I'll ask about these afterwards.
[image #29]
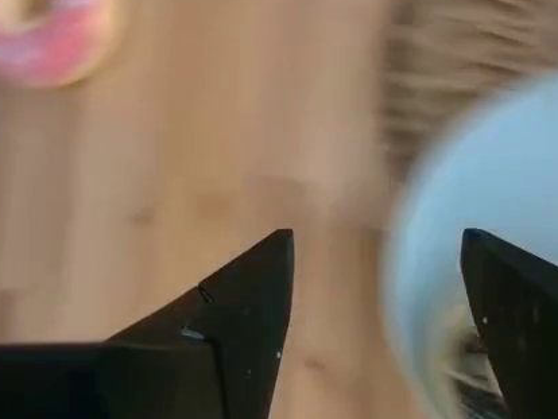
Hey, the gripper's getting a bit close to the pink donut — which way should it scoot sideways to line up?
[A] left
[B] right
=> [A] left
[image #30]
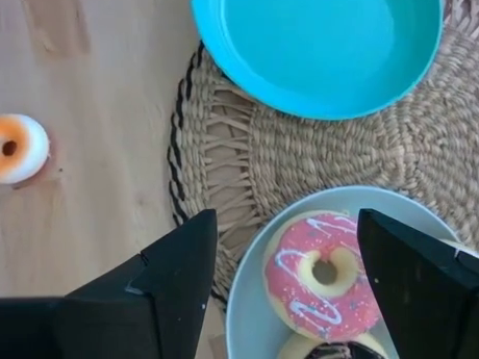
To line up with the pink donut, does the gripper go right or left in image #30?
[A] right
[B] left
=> [A] right
